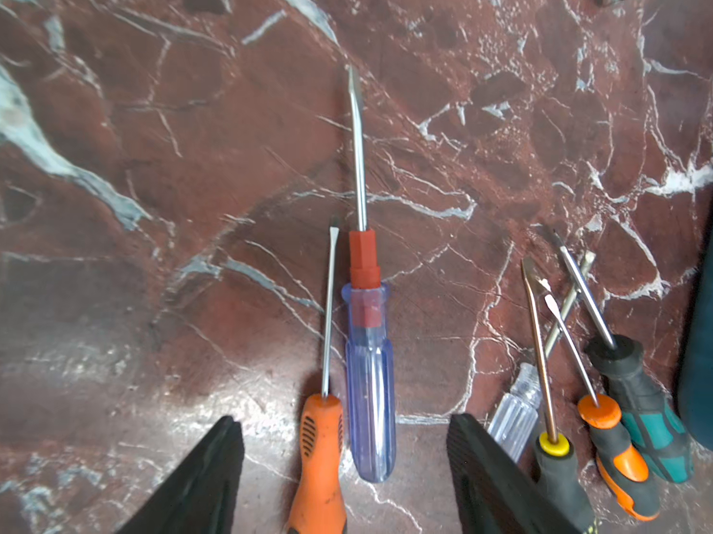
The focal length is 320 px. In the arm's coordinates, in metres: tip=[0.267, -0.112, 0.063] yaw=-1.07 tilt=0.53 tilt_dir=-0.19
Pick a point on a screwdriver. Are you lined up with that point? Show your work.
Screwdriver: pixel (369, 351)
Going straight down, the gripper lands at: (303, 358)
Gap right in the picture ≈ 0.025 m
Gap up in the picture ≈ 0.004 m
Picture right, in the arm's axes = (cos(yaw), sin(yaw)) = (cos(-1.07), sin(-1.07)) = (0.480, -0.877)
Picture up, in the arm's axes = (-sin(yaw), cos(yaw)) = (0.877, 0.480)
Move = gap right * picture right + gap up * picture up = 0.025 * (0.480, -0.877) + 0.004 * (0.877, 0.480) = (0.016, -0.020) m
Goal = tip + move = (0.267, -0.112) + (0.016, -0.020) = (0.283, -0.132) m
Distance to move = sqrt(0.016^2 + (-0.020)^2) = 0.026 m
Lined up (within 0.02 m)? 0.026 >= 0.02, so no
